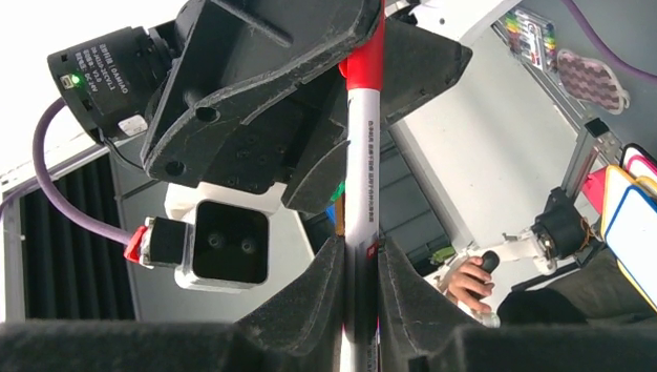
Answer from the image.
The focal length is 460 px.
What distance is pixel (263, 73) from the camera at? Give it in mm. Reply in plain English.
Pixel (263, 73) has a depth from the camera of 164 mm.
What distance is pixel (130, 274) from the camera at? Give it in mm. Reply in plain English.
Pixel (130, 274) has a depth from the camera of 3057 mm.
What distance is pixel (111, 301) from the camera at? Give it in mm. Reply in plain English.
Pixel (111, 301) has a depth from the camera of 2842 mm.
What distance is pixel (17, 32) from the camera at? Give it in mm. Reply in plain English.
Pixel (17, 32) has a depth from the camera of 601 mm.
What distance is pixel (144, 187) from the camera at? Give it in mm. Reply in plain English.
Pixel (144, 187) has a depth from the camera of 3316 mm.
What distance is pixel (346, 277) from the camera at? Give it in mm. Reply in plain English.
Pixel (346, 277) has a depth from the camera of 122 mm.
